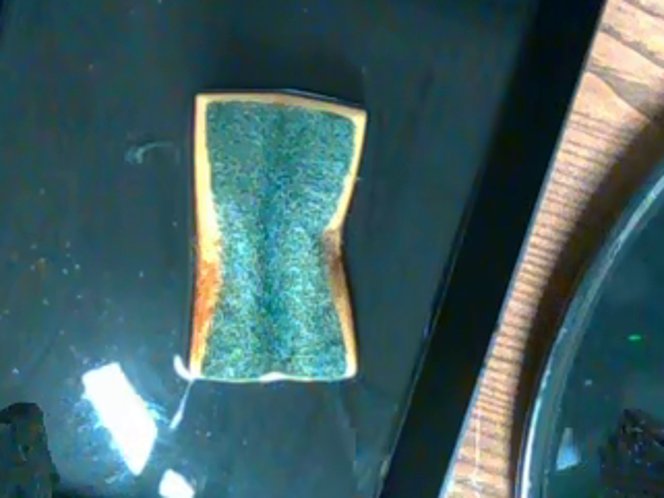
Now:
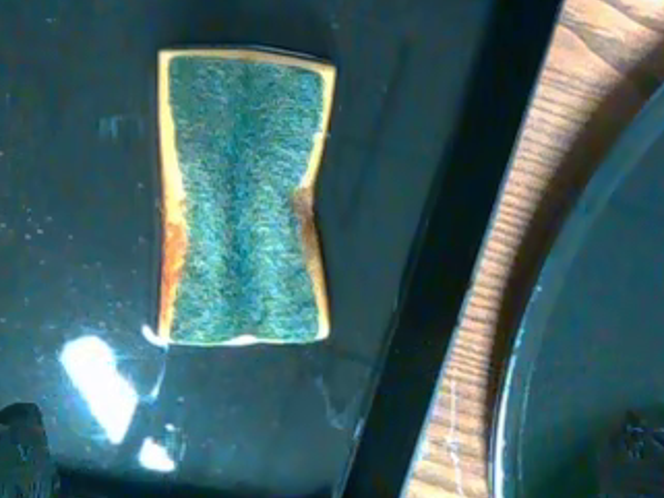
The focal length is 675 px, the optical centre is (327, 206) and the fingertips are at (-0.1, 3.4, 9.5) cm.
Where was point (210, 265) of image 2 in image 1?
[242, 303]
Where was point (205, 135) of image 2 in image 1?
[240, 177]
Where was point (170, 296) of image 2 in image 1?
[203, 332]
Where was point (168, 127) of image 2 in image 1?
[204, 169]
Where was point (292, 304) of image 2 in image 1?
[320, 343]
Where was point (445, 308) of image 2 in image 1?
[473, 344]
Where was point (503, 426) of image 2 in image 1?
[529, 467]
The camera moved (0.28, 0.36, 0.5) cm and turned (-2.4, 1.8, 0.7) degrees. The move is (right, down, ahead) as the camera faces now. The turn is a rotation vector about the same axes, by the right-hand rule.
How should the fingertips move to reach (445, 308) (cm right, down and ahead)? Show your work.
Match in image 1: (473, 344)
Lens distortion: small
Without the rotation = (473, 344) rotated by (2.4, -1.8, -0.7) degrees = (451, 312)
Shift in x = 451 - 445 = 6 px, too small to triangulate
Depth by eye ≈ 22.3 cm
Right of the camera = (x - centre x) * depth / focal length = (445 - 327) * 22.3 / 675 = 3.9 cm
Down from the camera = (y - centre y) * depth / focal length = (308 - 206) * 22.3 / 675 = 3.4 cm
Offset = (right, down, depth) - fingertips = (3.9, 3.4, 22.3) - (-0.1, 3.4, 9.5) = (4.0, 0.0, 12.8) cm
Between the fingers? no
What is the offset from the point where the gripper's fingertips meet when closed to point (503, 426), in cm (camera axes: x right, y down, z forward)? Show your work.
Match in image 1: (529, 467)
Lens distortion: small
Without the rotation = (529, 467) rotated by (2.4, -1.8, -0.7) degrees = (506, 431)
Shift in y = 431 - 426 = 5 px, too small to triangulate
Depth by eye ≈ 24.1 cm
Right of the camera = (x - centre x) * depth / focal length = (503 - 327) * 24.1 / 675 = 6.3 cm
Down from the camera = (y - centre y) * depth / focal length = (426 - 206) * 24.1 / 675 = 7.9 cm
Offset = (right, down, depth) - fingertips = (6.3, 7.9, 24.1) - (-0.1, 3.4, 9.5) = (6.4, 4.5, 14.6) cm
Between the fingers? no
